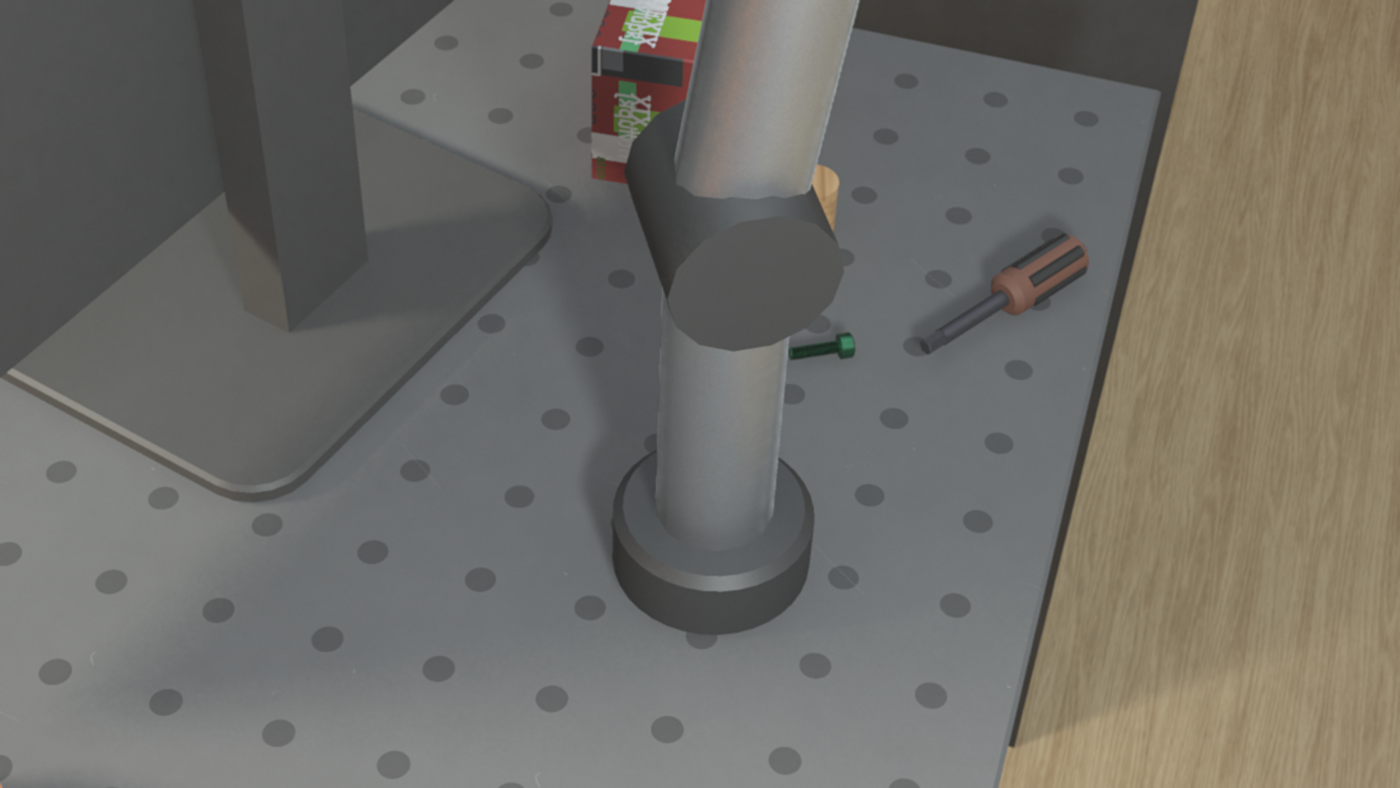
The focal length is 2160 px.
(1) Depth of the bolt at <826, 348> from the viewer? (in m) Leave out the unit.
Solution: 0.938
(2) How far would I have to move to get from the screwdriver at <1020, 286> to the bolt at <826, 348> in a straight line? (in m) Leave out the unit.
Solution: 0.091
(3) How far into the scene is the screwdriver at <1020, 286>, counting from the camera? (in m) Leave out the unit.
Solution: 0.951
(4) Find the depth of the surface at <384, 729>. (in m) Leave out the unit.
Solution: 0.802
(5) How much distance separates the camera from the surface at <317, 31>? (in m) Leave out the unit.
Solution: 0.854
